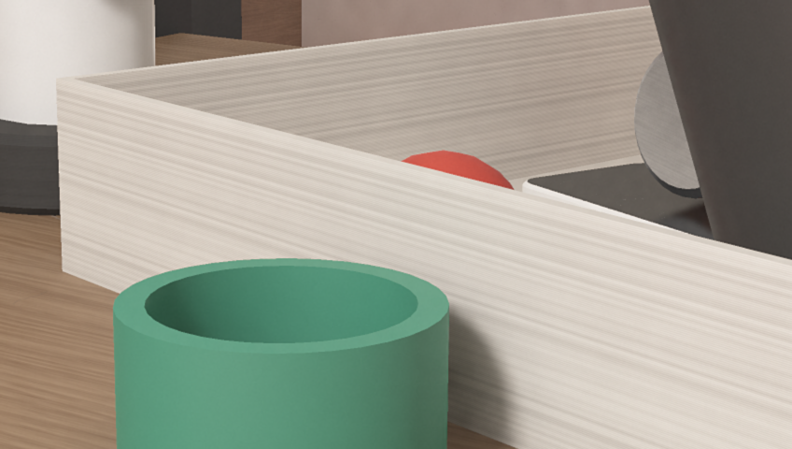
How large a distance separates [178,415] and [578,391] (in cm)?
11.4

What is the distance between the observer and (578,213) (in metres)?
0.533

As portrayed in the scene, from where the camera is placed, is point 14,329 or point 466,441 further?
point 14,329

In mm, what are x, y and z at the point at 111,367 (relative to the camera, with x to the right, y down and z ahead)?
(-93, 47, 636)

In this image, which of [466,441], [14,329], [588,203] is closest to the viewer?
[466,441]

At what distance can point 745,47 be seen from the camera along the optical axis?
1.702 feet

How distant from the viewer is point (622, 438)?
53.4 centimetres

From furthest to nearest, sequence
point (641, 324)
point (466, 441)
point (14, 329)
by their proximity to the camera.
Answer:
1. point (14, 329)
2. point (466, 441)
3. point (641, 324)

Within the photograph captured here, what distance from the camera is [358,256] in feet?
1.999

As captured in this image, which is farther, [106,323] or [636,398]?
[106,323]

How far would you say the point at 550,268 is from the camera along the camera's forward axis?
54.5 centimetres

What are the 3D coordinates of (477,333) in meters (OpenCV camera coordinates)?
(0.024, 0.032, 0.572)

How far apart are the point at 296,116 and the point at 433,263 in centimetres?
23.5

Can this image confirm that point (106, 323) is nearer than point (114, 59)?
Yes

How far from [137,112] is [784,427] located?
29.1 cm

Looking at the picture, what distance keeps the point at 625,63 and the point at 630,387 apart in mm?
424

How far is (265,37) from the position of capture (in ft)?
13.186

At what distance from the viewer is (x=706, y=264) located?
0.501 m

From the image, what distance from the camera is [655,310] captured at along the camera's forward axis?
517 millimetres

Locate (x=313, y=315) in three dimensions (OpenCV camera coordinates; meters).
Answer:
(-0.025, 0.027, 0.581)

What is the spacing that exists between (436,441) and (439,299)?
40 mm

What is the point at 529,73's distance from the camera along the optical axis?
891 mm

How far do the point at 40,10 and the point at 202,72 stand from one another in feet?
0.350
